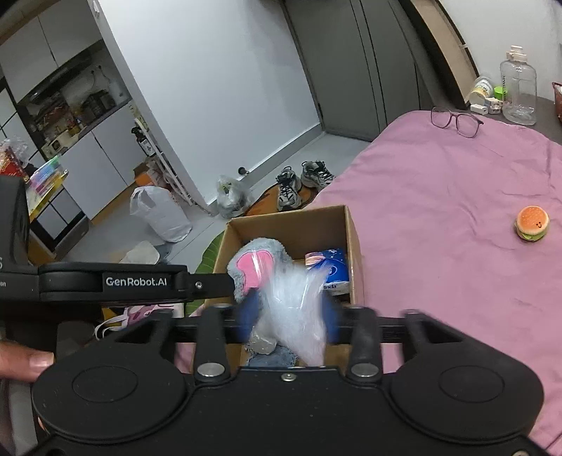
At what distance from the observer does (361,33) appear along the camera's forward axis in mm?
966

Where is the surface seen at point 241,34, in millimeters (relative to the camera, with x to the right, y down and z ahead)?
(-245, -1020, 1063)

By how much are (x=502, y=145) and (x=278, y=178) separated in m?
0.957

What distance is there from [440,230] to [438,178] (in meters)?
0.122

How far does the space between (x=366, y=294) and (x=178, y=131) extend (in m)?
1.146

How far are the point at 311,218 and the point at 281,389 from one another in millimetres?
273

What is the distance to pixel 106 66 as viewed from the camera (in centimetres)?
176.5

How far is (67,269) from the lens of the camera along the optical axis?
0.086m

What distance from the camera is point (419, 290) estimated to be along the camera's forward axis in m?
0.289

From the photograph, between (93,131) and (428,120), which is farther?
(93,131)

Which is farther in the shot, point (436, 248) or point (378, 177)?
point (378, 177)

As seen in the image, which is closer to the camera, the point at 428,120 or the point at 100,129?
the point at 428,120

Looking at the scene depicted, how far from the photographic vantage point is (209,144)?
1234 millimetres

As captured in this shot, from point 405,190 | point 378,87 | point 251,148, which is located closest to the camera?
point 405,190

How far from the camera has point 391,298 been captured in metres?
0.299

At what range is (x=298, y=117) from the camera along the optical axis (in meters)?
1.531

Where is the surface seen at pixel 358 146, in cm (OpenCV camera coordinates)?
(40.9, -50.0, 145.5)

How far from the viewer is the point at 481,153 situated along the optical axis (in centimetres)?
39.9

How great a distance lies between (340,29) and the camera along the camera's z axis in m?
1.022

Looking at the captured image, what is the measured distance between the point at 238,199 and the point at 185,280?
1151 millimetres

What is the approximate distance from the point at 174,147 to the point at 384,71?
1.087 metres

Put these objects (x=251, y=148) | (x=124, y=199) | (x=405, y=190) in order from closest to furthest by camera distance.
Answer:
(x=405, y=190), (x=251, y=148), (x=124, y=199)

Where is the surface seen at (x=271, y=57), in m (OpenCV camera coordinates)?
(-0.096, -0.971, 1.235)
